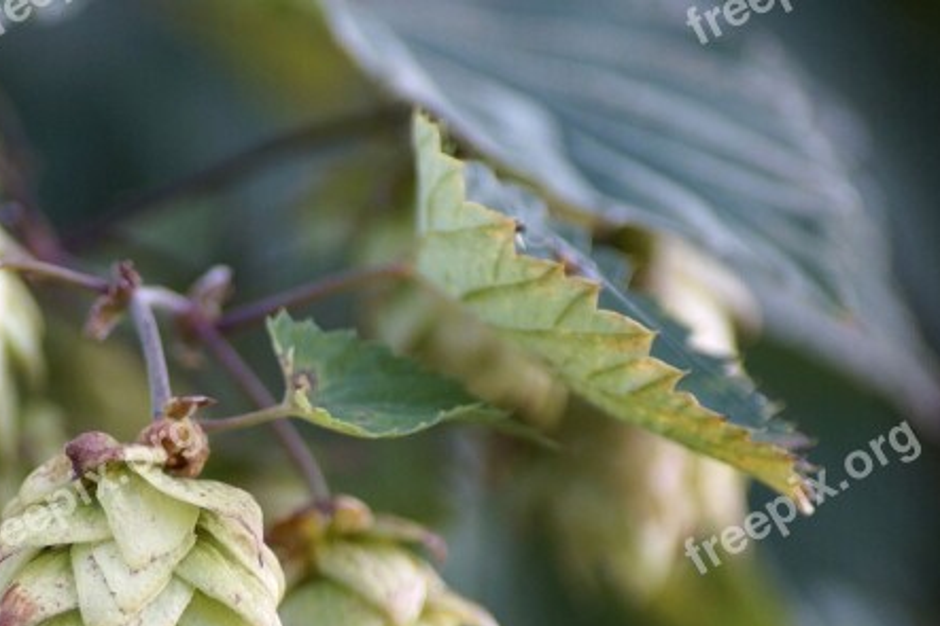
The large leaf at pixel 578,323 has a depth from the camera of 23.7 cm.
